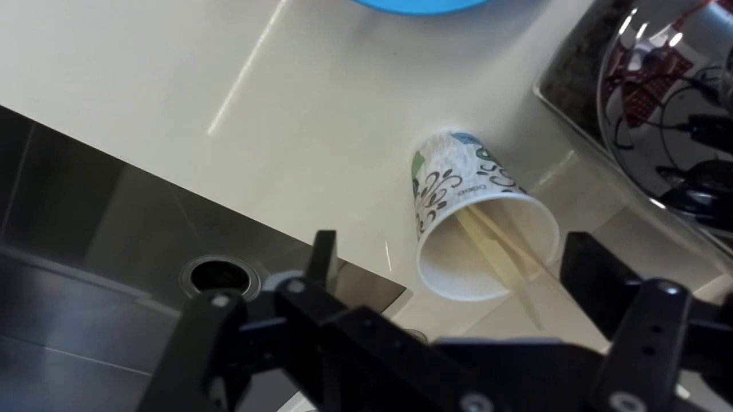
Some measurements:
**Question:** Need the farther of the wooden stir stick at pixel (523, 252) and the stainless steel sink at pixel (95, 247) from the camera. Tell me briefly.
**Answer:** It's the stainless steel sink.

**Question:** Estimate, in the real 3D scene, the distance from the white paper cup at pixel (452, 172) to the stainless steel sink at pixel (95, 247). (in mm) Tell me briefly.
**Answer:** 547 mm or so.

